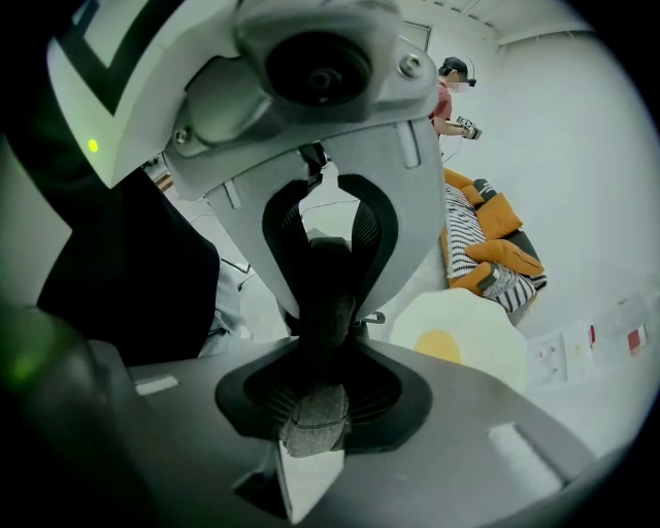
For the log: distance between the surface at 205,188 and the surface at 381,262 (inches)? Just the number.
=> 3.7
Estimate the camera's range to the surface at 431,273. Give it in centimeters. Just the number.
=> 127.2
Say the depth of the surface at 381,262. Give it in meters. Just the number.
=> 0.081
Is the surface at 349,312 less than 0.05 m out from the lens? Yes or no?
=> no
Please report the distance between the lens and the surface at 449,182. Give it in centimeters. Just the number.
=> 160.4
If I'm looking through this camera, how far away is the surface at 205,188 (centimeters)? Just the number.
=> 5.7
